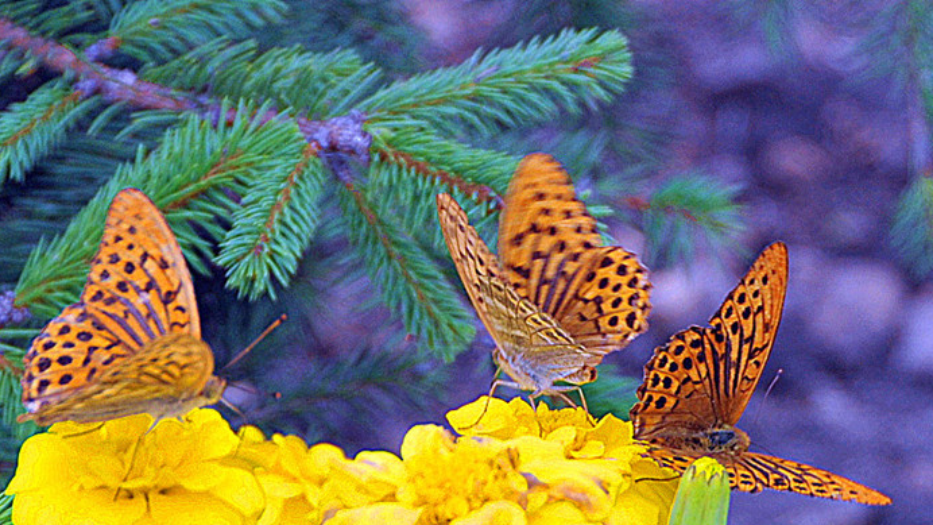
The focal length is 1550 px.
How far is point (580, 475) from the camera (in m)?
0.335
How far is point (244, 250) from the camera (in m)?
0.411
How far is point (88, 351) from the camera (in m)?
0.370
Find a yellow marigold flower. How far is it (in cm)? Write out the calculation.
Location: (134, 512)
Edge pixels: (12, 517), (263, 506)
Size in the image = √((263 - 12)² + (517 - 506)²) = 251 px
Actual size ≈ 5.5 cm
Distance from the camera = focal length × actual size / size in the image = 1550 × 5.5 / 251 = 34.0 cm
